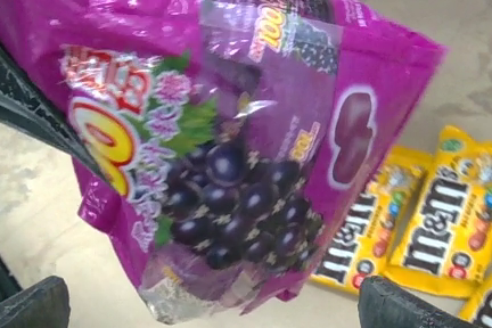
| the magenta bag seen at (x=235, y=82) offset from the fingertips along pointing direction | 51 mm |
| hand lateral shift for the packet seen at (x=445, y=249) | right 159 mm |
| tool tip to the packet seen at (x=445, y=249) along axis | 124 mm |
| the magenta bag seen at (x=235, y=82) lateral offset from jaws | right 7 mm |
